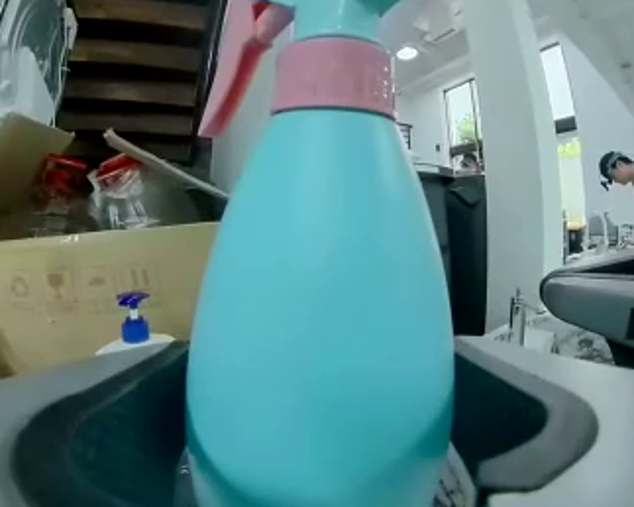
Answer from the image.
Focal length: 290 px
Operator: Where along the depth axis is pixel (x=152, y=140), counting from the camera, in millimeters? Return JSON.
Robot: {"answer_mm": 2011}
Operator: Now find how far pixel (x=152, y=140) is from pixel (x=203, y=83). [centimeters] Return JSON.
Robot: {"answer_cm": 70.8}
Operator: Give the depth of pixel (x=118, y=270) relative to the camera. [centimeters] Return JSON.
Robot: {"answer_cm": 36.8}
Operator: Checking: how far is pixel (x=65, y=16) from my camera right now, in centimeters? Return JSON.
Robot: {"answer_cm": 68.8}
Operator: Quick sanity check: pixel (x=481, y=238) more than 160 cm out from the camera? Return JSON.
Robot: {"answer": false}
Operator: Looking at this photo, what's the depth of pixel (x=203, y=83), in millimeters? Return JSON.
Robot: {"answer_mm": 1634}
